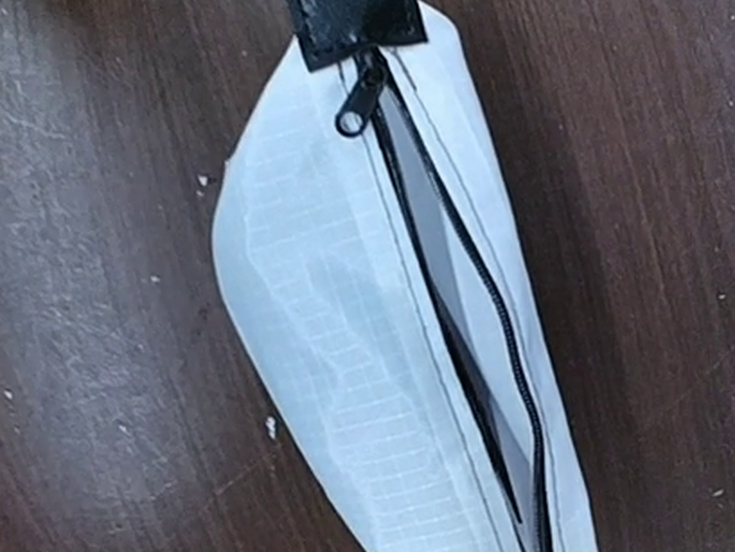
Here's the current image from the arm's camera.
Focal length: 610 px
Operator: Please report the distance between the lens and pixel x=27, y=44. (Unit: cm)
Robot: 22.7 cm.
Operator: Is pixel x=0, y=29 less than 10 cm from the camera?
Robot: No.
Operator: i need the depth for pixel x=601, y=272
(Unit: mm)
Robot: 259 mm.
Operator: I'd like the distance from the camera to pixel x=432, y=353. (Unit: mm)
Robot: 158 mm.
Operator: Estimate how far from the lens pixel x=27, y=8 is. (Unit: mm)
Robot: 226 mm.
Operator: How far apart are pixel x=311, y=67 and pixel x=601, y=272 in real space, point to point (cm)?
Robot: 17.1 cm.
